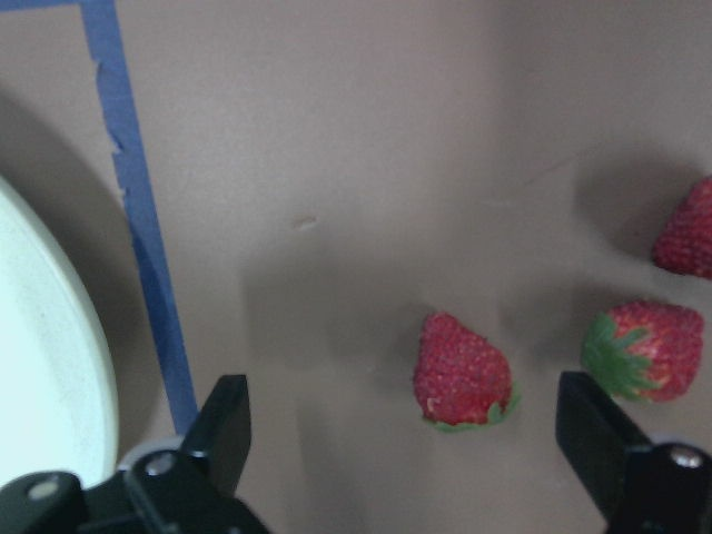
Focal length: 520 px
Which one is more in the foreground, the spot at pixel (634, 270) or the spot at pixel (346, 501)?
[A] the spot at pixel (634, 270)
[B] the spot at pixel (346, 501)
[A]
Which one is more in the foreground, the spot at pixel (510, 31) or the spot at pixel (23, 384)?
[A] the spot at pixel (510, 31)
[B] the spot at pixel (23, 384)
[A]
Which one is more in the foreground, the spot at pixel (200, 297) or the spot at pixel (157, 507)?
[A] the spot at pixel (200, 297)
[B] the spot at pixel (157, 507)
[B]
